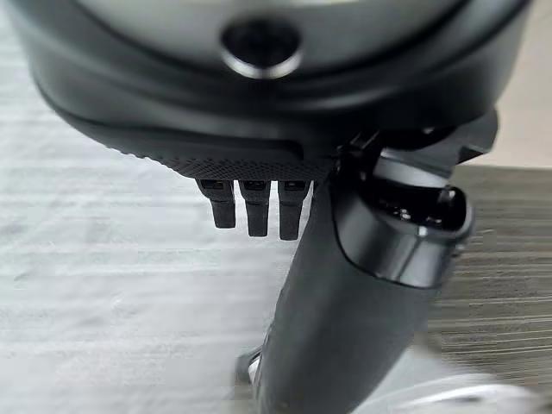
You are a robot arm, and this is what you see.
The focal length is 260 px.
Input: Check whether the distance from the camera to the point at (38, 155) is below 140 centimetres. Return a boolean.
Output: True
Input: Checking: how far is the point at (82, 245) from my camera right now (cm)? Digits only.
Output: 60.5
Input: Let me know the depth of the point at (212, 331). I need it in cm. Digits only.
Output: 59.6
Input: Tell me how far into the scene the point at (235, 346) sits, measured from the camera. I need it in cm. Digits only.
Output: 59.4
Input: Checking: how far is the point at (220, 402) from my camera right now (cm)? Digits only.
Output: 58.3
